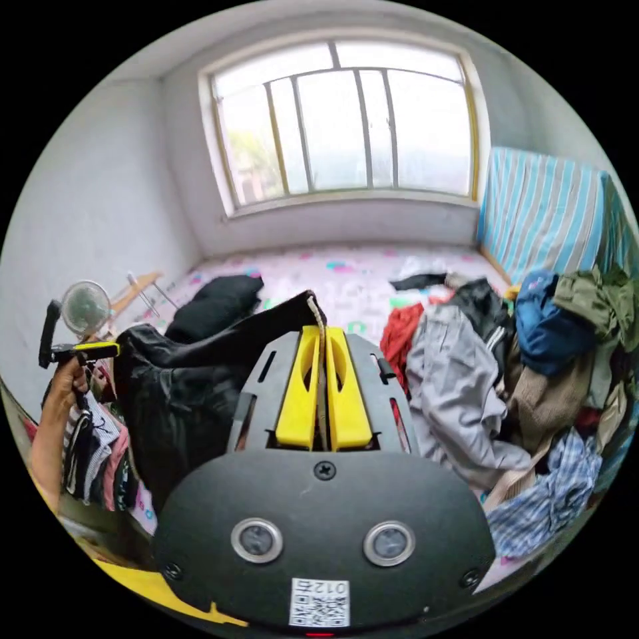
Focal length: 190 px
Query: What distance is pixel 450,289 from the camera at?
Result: Approximately 84.2 cm.
